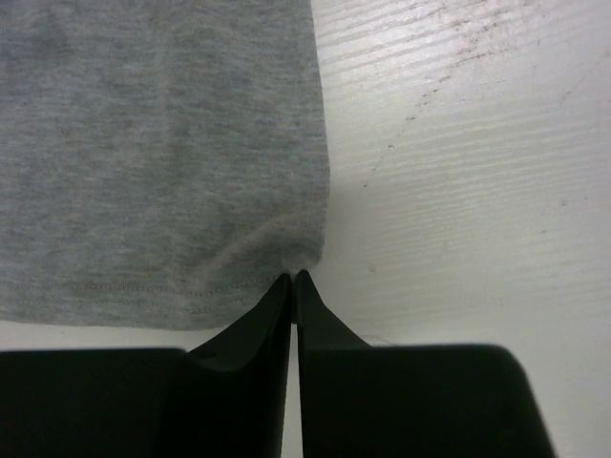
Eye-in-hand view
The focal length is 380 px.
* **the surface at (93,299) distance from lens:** 16.1 cm
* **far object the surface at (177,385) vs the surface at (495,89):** the surface at (495,89)
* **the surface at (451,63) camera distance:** 12.7 cm
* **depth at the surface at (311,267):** 15.0 cm
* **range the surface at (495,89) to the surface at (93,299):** 17.9 cm
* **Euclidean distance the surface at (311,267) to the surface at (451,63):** 8.9 cm
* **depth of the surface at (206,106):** 13.8 cm
